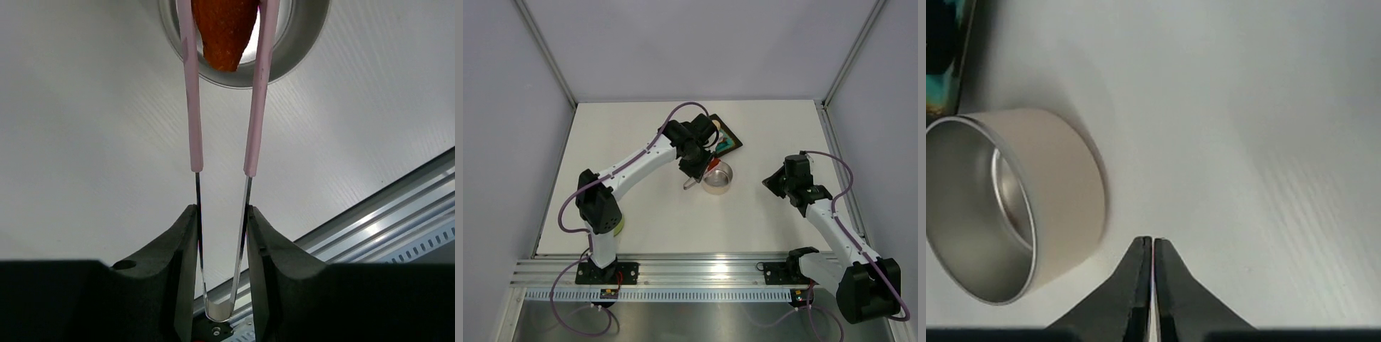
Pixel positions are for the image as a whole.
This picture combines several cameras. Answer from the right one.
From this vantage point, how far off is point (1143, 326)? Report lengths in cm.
It's 8.4 cm away.
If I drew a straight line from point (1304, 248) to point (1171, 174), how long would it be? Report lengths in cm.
Best guess: 8.2 cm.
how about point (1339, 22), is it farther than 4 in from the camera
Yes.
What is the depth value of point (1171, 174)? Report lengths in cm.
About 26.6 cm.
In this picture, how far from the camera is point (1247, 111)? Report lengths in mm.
232 mm.
